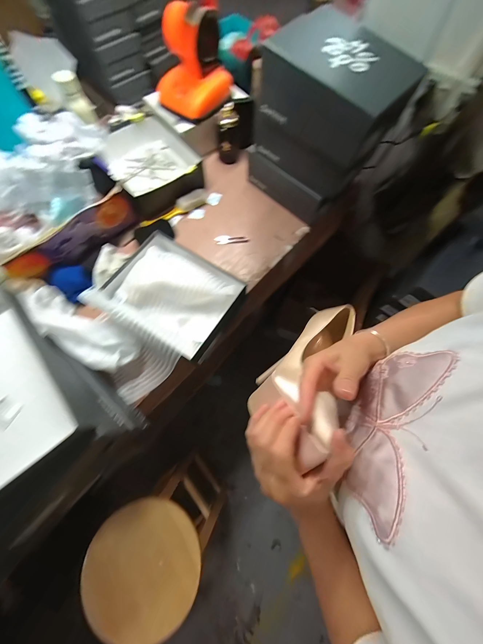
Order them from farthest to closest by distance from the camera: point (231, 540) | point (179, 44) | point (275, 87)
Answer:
point (231, 540) → point (179, 44) → point (275, 87)

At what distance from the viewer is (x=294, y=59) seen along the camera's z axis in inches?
32.50

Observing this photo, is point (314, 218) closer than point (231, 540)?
Yes

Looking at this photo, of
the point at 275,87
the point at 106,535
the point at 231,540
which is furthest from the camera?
the point at 231,540

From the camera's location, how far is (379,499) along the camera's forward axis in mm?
216

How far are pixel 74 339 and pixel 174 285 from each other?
260 mm

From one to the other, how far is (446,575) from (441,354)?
171mm

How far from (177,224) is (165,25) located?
21.06 inches

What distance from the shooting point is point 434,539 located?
6.89 inches

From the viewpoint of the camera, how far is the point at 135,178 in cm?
83.8

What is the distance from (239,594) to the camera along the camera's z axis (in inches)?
39.58

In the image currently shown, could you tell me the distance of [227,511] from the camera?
3.850 feet

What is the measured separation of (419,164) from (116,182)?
944mm

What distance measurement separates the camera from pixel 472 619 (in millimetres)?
145

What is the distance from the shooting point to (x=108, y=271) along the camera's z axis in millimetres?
703

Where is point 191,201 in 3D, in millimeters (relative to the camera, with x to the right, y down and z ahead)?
(-167, -403, 801)

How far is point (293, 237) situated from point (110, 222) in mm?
556

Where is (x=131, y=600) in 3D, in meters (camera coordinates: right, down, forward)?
(-0.248, 0.624, 0.538)

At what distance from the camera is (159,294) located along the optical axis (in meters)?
0.642

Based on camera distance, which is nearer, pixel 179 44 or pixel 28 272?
pixel 28 272

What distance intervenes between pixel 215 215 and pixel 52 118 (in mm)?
489

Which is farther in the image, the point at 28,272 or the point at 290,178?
the point at 290,178

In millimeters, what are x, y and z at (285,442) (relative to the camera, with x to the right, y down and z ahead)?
(41, 114, 227)
